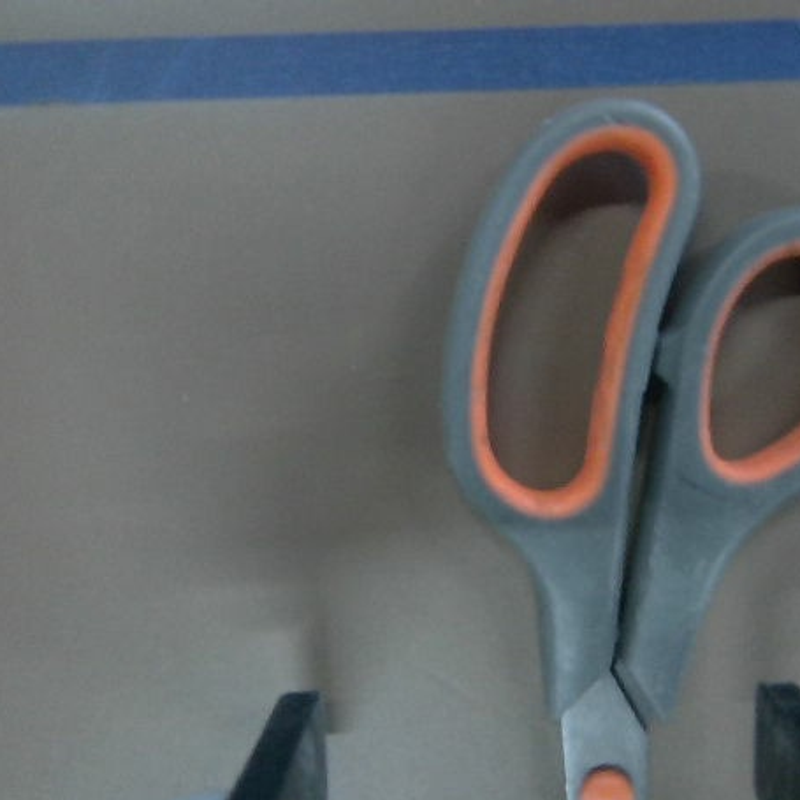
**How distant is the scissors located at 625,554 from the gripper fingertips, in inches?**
1.6 inches

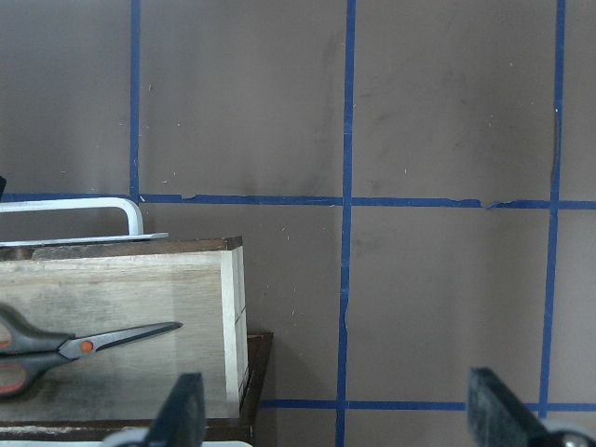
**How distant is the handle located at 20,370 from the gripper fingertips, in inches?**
13.5 inches

